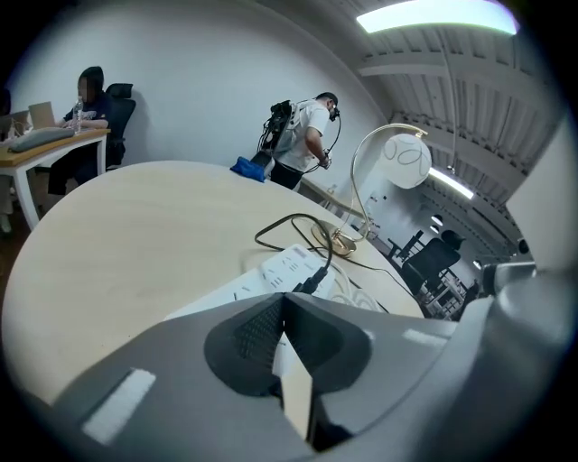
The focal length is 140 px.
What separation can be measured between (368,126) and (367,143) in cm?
33.5

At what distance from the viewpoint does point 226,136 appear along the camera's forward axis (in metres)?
1.264

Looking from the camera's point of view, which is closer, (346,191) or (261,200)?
(261,200)

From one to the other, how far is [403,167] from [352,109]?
2.362 metres

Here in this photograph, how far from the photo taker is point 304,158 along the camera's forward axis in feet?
3.346

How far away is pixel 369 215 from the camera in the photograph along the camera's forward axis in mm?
3392

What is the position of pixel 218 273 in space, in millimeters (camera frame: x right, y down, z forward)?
(-81, 54, 148)

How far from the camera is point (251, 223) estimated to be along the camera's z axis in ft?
0.909

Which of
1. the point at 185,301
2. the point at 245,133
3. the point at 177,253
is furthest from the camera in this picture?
the point at 245,133

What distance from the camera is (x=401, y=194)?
3807 mm

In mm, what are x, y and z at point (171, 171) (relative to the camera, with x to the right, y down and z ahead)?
(-326, -162, 301)

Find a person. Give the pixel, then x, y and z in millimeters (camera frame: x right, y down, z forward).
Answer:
(306, 134), at (145, -667, 844)

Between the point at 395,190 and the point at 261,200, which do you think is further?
the point at 395,190

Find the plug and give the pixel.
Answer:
(312,281)

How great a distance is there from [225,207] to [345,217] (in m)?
3.083

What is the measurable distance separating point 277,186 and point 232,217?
19.14 inches

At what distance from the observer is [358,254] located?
1.359ft

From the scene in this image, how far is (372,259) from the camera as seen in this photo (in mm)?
441

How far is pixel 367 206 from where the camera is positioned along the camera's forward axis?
3.196 meters
